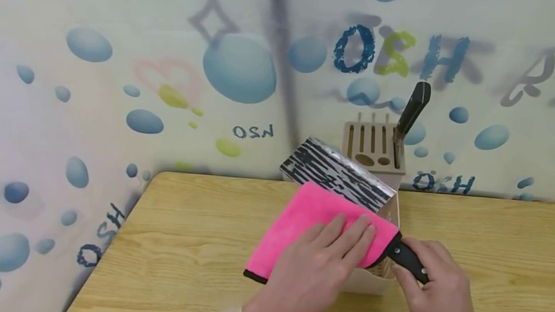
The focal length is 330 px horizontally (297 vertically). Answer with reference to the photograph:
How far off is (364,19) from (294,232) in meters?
0.35

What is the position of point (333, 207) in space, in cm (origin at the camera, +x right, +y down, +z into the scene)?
(7.5, 7.8, 43.8)

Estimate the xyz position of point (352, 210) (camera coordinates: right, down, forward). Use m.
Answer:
(0.100, 0.081, 0.433)

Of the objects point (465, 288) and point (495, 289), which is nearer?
point (465, 288)

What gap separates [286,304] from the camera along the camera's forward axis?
1.045ft

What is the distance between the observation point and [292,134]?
0.65 meters

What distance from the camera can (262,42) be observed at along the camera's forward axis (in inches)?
20.21

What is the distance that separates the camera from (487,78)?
1.614 feet

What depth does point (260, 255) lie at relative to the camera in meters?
0.41

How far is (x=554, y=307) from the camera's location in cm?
47.3

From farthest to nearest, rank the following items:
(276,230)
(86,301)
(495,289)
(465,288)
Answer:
1. (86,301)
2. (495,289)
3. (276,230)
4. (465,288)

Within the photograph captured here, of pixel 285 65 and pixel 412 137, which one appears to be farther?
pixel 412 137

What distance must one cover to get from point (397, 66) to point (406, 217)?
33.2 cm

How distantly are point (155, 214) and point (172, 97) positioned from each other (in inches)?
10.76

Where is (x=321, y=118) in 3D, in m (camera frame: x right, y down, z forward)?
(0.084, -0.079, 0.632)

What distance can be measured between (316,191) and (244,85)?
0.25 metres

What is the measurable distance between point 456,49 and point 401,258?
0.34 metres

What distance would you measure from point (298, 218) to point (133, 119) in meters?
0.43

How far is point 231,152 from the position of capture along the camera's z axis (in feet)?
2.31

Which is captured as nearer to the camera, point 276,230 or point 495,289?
point 276,230

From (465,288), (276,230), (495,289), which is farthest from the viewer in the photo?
(495,289)

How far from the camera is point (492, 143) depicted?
1.909 ft

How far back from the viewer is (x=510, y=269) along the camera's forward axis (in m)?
0.53
